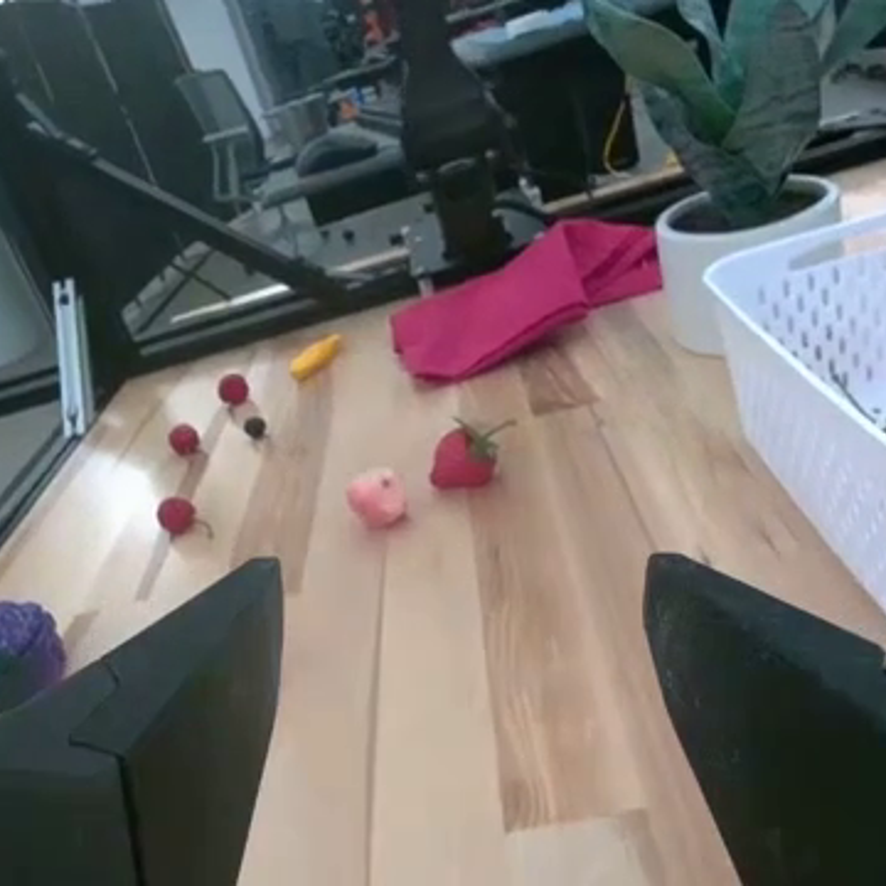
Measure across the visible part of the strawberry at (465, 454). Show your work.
Actual span ~ 3.2 cm
Edges: (435, 453), (496, 456)
Span in pixels = sqrt((496 - 435)**2 + (456 - 453)**2) = 61 px
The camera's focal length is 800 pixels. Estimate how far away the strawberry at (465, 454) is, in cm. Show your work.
Distance from the camera = focal length * actual span / span in pixels = 800 * 3.2 / 61 = 42.0 cm
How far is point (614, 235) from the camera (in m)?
0.61
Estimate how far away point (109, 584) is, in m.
0.45
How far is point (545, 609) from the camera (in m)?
0.33
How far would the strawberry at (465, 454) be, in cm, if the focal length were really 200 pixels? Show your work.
Distance from the camera = focal length * actual span / span in pixels = 200 * 3.2 / 61 = 10.5 cm
